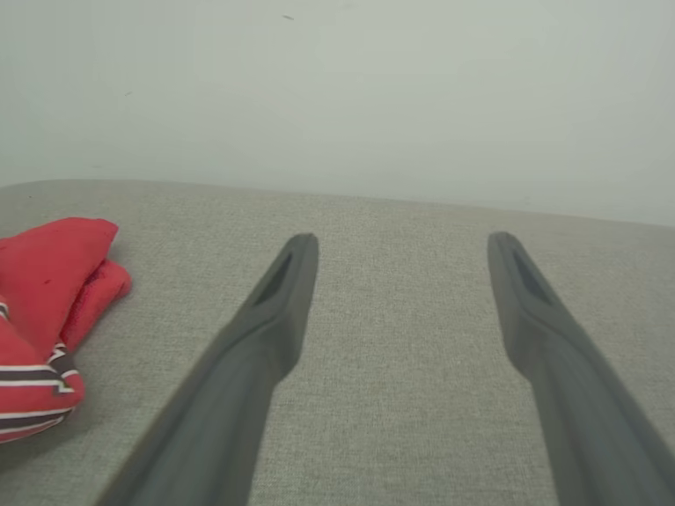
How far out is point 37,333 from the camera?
24.5cm

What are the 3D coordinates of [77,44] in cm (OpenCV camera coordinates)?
(-32.5, -26.2, 57.2)

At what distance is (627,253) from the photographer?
387mm

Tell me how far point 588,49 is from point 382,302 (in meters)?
0.468

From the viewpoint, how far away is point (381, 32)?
52.5cm

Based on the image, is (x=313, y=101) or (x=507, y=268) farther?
(x=313, y=101)

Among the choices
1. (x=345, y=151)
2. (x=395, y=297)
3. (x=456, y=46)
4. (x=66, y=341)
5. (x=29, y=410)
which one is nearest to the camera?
(x=29, y=410)

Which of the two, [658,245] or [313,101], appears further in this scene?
[313,101]

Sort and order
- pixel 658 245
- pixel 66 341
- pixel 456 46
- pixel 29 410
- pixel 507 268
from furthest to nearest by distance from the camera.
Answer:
1. pixel 456 46
2. pixel 658 245
3. pixel 66 341
4. pixel 29 410
5. pixel 507 268

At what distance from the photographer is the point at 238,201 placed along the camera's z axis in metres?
0.450

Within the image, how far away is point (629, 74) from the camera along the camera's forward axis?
0.515 metres

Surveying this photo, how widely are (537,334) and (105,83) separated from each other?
666 mm

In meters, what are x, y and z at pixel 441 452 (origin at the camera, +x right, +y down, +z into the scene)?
(0.053, 0.102, 0.223)

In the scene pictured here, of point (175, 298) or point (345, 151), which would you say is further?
point (345, 151)

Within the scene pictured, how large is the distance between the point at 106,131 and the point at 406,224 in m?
0.457

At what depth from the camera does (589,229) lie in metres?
0.433

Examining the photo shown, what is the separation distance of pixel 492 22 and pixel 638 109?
25.5cm

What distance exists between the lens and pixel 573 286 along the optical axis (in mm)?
336

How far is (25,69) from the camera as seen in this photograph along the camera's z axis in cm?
59.7

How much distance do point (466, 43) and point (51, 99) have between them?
552 millimetres

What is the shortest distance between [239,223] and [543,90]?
437 millimetres

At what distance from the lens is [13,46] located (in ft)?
1.907

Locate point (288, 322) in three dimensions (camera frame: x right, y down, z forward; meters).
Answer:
(-0.009, 0.013, 0.085)
